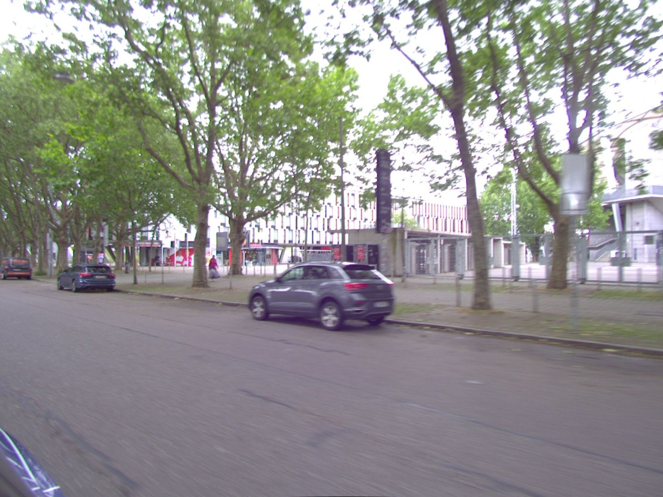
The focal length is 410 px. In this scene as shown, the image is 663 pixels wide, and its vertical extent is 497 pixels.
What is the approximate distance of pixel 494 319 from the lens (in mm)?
9688

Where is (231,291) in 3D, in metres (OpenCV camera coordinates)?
(-4.72, 1.97, 19.71)

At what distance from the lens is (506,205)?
66843 mm

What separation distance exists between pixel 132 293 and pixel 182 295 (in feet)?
14.4

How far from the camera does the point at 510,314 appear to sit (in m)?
10.1

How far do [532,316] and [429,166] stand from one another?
11.1 m

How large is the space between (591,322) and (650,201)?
69.3 meters

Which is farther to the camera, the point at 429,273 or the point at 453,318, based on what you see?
the point at 429,273

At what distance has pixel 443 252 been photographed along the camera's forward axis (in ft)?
105

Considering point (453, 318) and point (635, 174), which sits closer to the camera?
point (453, 318)

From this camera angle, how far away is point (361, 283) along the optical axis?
29.6 ft

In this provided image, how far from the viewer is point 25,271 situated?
3414cm

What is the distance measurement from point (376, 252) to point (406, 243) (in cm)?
224

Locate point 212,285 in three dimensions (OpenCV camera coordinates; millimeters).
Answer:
(-6721, 2044, 23651)

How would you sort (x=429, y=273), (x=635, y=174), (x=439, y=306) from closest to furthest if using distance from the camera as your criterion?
1. (x=439, y=306)
2. (x=429, y=273)
3. (x=635, y=174)

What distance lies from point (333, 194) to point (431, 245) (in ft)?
27.0

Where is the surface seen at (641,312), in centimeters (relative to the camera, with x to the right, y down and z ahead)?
(783, 157, 1017)

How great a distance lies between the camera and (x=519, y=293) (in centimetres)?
1538

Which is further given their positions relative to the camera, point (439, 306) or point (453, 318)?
point (439, 306)

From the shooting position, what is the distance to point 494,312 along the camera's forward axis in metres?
10.4

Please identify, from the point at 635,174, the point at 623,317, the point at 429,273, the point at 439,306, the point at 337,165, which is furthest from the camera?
the point at 635,174

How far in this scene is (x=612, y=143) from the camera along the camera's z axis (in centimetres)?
1685

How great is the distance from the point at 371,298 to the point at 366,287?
247 mm
